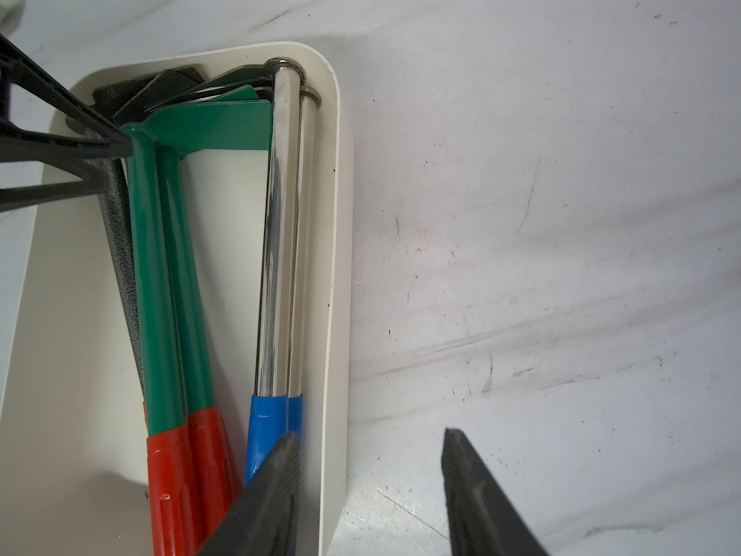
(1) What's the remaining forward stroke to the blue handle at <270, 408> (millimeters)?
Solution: 104
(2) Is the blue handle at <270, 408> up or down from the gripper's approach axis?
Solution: down
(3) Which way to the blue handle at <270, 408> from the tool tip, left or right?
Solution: left
